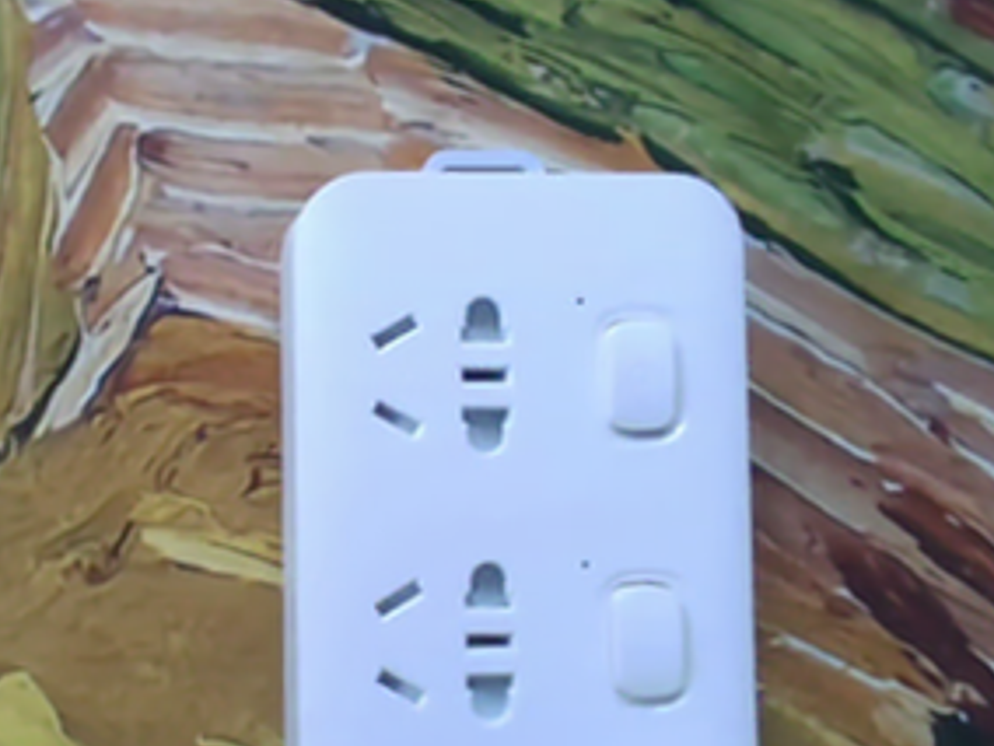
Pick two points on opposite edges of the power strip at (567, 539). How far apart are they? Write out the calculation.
True size ≈ 7.3 cm
Endpoints: (285, 545), (750, 536)
Apparent size = √((750 − 285)² + (545 − 536)²) = 465 px
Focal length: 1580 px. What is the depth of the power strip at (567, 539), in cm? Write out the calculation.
Depth = focal length × true size ÷ apparent size = 1580 × 7.3 ÷ 465 = 24.8 cm
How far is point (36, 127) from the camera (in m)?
0.267
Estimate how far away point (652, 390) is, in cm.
24.7
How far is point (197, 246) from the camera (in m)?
0.270
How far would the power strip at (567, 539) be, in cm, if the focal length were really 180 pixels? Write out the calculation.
Depth = focal length × true size ÷ apparent size = 180 × 7.3 ÷ 465 = 2.8 cm
